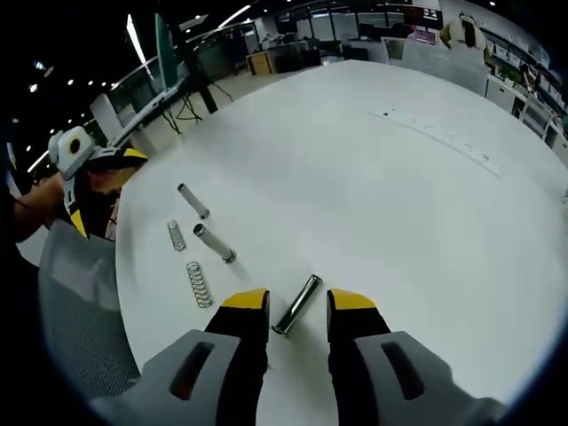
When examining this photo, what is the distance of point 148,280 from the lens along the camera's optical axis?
19.1 centimetres

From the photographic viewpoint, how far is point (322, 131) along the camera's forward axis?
302 millimetres

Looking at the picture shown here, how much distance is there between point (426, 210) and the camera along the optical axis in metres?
0.168

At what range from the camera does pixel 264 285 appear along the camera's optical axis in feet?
0.537

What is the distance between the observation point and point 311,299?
0.147 metres

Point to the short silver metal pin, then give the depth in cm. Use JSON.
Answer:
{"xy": [297, 304], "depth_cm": 13.8}

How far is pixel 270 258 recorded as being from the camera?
0.180 meters

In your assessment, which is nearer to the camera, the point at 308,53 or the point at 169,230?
the point at 169,230

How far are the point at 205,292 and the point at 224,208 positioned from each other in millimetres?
114

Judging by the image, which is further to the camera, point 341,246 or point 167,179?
point 167,179

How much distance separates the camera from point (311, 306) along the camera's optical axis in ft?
0.467

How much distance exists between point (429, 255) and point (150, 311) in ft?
1.058

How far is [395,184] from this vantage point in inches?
7.87

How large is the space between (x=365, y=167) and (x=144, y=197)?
0.440 metres

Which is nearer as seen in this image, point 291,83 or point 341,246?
point 341,246

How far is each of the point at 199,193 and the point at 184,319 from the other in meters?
0.193

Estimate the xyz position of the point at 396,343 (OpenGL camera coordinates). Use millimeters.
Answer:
(39, -50, -49)

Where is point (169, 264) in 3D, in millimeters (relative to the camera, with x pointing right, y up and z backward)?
(-160, -72, -201)
